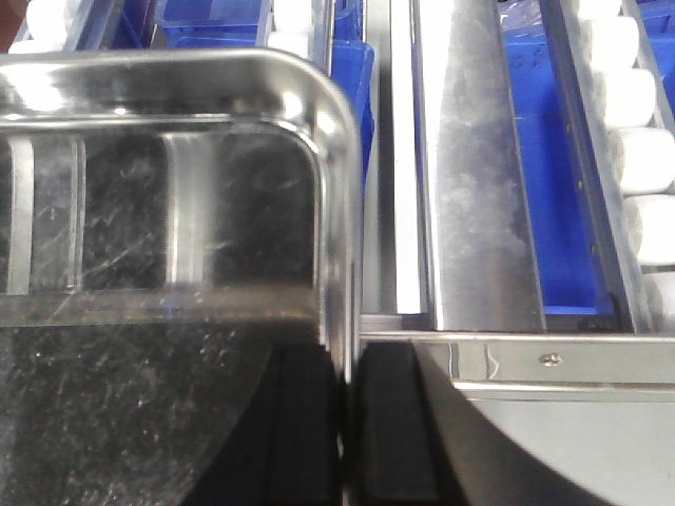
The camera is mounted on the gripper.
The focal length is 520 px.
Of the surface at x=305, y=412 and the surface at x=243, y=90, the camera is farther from the surface at x=243, y=90.
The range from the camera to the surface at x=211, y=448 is 16.1 cm.
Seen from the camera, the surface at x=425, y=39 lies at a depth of 24.5 cm.
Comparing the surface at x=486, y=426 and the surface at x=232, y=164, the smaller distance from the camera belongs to the surface at x=486, y=426.
